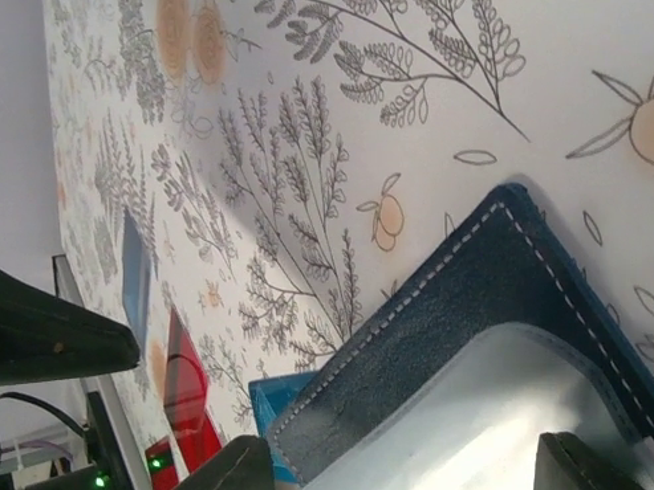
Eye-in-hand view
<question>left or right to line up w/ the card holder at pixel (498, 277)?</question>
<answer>right</answer>
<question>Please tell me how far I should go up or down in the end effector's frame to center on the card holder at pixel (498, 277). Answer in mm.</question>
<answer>up: 25mm</answer>
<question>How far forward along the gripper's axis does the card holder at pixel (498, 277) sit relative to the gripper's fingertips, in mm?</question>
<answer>20mm</answer>
